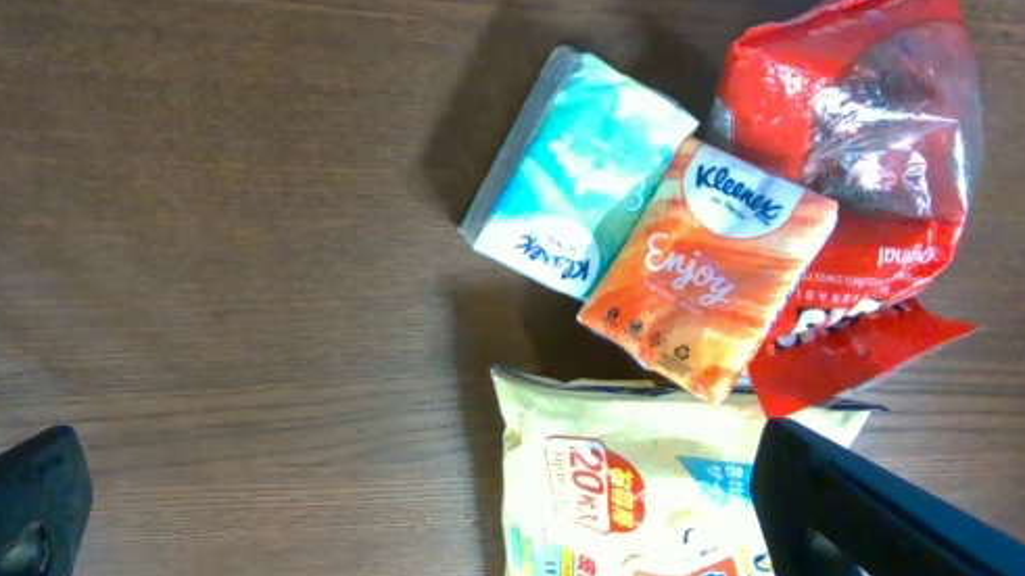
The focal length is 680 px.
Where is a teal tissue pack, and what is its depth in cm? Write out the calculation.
Position in the image: (602, 128)
Endpoints: (521, 273), (629, 79)
Span in pixels = √((629 - 521)² + (273 - 79)²) = 222 px
Actual span ≈ 7.3 cm
Distance from the camera = focal length · actual span / span in pixels = 680 · 7.3 / 222 = 22.4 cm
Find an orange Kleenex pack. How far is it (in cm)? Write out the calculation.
Position in the image: (731, 230)
Endpoints: (647, 367), (766, 172)
Span in pixels = √((766 - 647)² + (367 - 172)²) = 228 px
Actual span ≈ 7.4 cm
Distance from the camera = focal length · actual span / span in pixels = 680 · 7.4 / 228 = 22.1 cm
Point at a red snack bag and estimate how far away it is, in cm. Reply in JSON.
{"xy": [848, 101], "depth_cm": 21.5}
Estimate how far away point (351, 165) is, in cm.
24.1
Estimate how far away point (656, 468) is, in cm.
23.2
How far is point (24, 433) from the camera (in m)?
0.242
